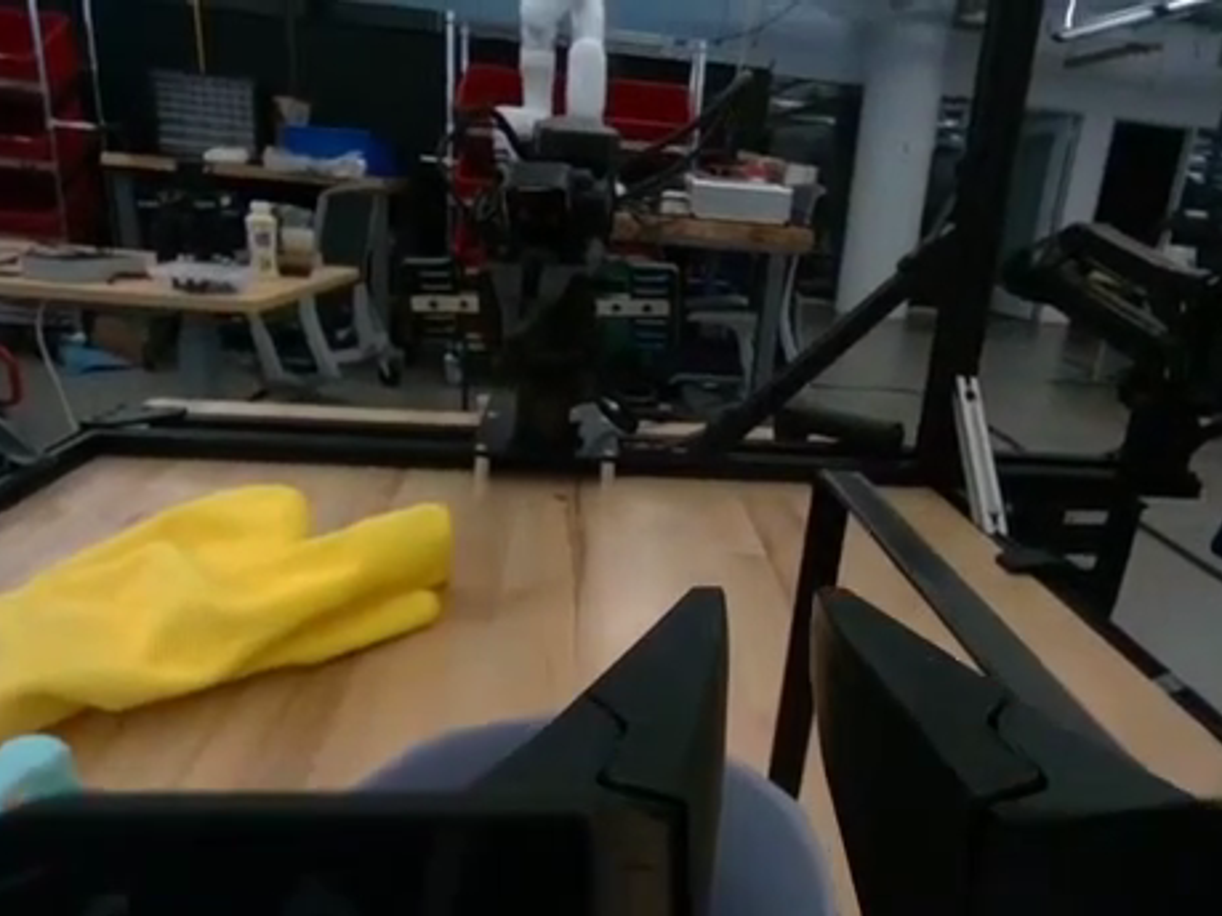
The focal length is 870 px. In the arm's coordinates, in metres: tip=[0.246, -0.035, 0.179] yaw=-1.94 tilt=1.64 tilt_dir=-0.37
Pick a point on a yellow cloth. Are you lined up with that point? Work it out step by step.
Yellow cloth: at (211, 597)
Spot straight below the gripper: below the picture
Offset right in the picture: about -0.233 m
Offset up in the picture: about 0.277 m
Picture right, in the arm's axes = (cos(yaw), sin(yaw)) = (cos(-1.94), sin(-1.94)) = (-0.361, -0.933)
Picture up, in the arm's axes = (-sin(yaw), cos(yaw)) = (0.933, -0.361)
Move = offset right * picture right + offset up * picture up = -0.233 * (-0.361, -0.933) + 0.277 * (0.933, -0.361) = (0.343, 0.117) m
Goal = tip + move = (0.246, -0.035) + (0.343, 0.117) = (0.589, 0.082) m
Distance to move = sqrt(0.343^2 + 0.117^2) = 0.362 m
Lined up (within 0.02 m)? 0.362 >= 0.02, so no
